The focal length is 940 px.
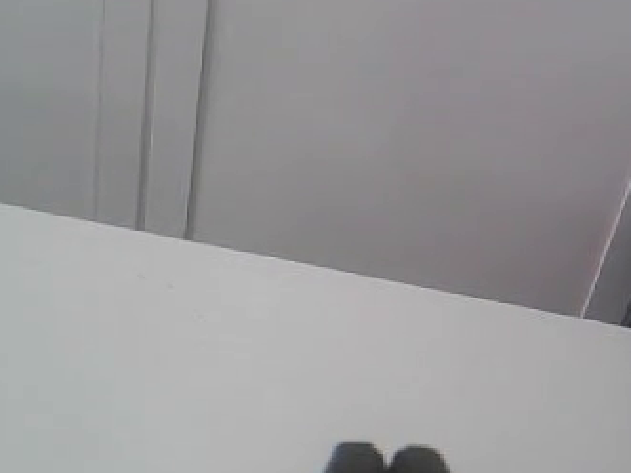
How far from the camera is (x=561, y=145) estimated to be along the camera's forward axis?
111.0 cm

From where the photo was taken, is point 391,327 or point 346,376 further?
point 391,327

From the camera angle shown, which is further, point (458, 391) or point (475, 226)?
point (475, 226)

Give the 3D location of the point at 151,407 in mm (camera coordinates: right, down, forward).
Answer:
(-101, 106, 589)

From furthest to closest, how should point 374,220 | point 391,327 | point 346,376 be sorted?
point 374,220
point 391,327
point 346,376

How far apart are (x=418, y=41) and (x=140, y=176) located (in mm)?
385

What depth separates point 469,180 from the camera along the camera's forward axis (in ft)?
3.759

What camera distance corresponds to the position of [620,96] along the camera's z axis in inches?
42.17

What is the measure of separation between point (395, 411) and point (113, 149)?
2.212ft

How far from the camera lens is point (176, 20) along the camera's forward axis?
1088 mm

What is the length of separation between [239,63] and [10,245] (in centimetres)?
45.5

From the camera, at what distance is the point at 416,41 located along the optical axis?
1069 millimetres

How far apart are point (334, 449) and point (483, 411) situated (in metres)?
0.113

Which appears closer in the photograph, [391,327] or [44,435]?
[44,435]

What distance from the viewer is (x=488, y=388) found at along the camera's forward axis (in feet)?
2.126

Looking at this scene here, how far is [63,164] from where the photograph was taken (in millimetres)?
1196

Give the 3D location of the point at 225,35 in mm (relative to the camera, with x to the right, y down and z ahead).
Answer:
(-101, -229, 1094)

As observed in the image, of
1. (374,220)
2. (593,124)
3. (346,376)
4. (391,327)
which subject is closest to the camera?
(346,376)

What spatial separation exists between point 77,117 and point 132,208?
13.2cm

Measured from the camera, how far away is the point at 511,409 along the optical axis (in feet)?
2.068

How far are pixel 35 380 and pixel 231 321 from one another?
142mm

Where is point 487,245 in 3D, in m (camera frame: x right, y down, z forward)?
(0.219, 0.011, 1.187)

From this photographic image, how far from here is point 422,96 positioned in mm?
1100
